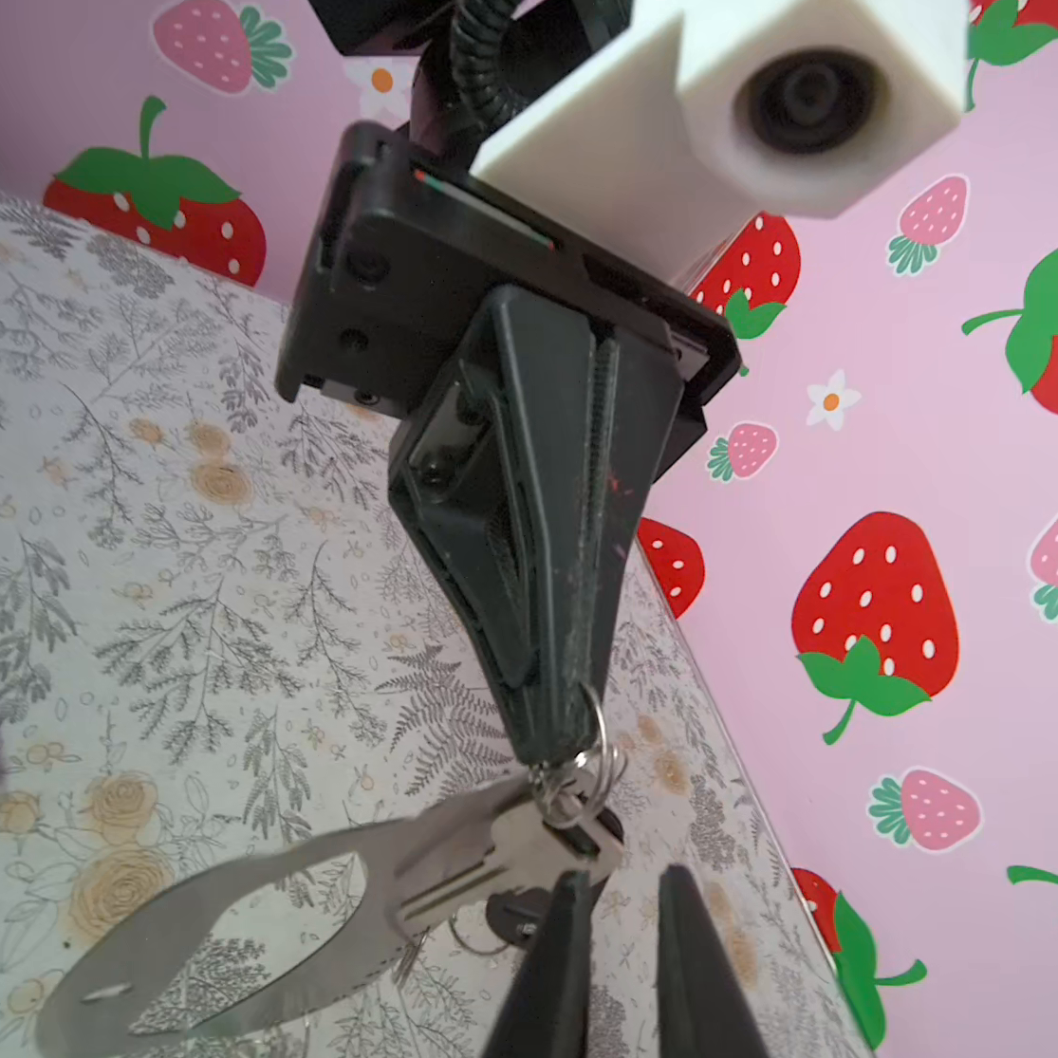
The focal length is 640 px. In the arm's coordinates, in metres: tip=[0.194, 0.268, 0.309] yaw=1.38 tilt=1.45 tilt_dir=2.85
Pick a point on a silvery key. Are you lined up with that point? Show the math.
Silvery key: pixel (504, 858)
Where the gripper would land if it went straight down: below the image
Error right in the image ~ -0.002 m
Error up in the image ~ 0.020 m
Image right, in the arm's axes = (cos(yaw), sin(yaw)) = (cos(1.38), sin(1.38)) = (0.190, 0.982)
Image up, in the arm's axes = (-sin(yaw), cos(yaw)) = (-0.982, 0.190)
Move = error right * image right + error up * image up = -0.002 * (0.190, 0.982) + 0.020 * (-0.982, 0.190) = (-0.020, 0.002) m
Target = tip + move = (0.194, 0.268) + (-0.020, 0.002) = (0.174, 0.270) m
Length of the move = sqrt((-0.020)**2 + 0.002**2) = 0.02010 m
Lined up (within 0.02 m)? 0.02010 >= 0.02, so no
